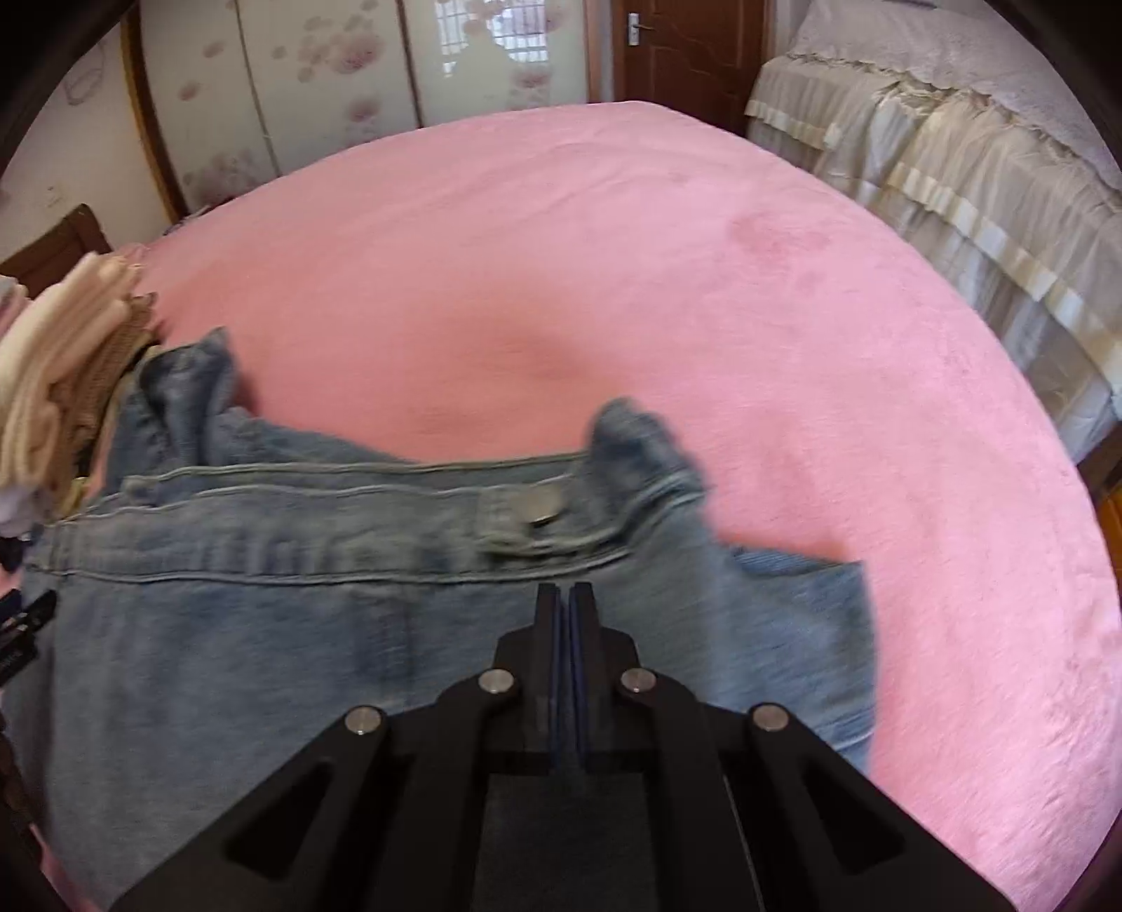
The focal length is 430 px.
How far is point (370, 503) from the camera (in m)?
0.146
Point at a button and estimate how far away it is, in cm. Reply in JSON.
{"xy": [539, 504], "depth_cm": 14.1}
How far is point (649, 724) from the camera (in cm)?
6.8
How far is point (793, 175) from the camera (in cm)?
38.9
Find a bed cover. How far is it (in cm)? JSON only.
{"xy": [457, 290], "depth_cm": 24.7}
